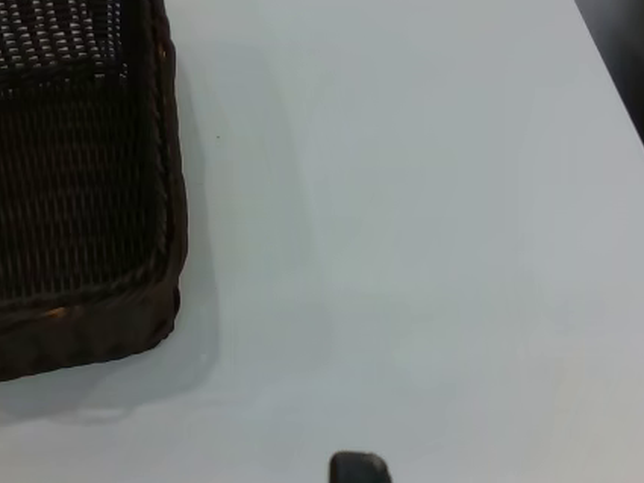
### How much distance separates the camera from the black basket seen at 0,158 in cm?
59.9

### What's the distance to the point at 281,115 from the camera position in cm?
62.5

